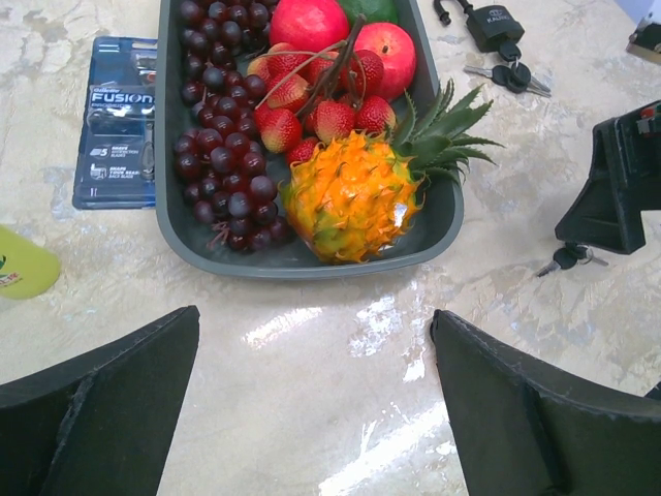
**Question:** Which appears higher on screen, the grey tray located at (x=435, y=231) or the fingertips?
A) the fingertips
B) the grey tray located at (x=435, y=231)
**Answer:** B

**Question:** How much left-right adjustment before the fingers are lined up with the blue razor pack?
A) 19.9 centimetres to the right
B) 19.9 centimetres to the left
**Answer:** B

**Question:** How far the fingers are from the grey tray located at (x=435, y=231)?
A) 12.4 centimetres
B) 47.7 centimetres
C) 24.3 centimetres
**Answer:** C

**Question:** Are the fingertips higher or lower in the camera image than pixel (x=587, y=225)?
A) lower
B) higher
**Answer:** A

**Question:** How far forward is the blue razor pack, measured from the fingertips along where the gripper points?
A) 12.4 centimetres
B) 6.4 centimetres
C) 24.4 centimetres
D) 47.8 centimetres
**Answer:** C

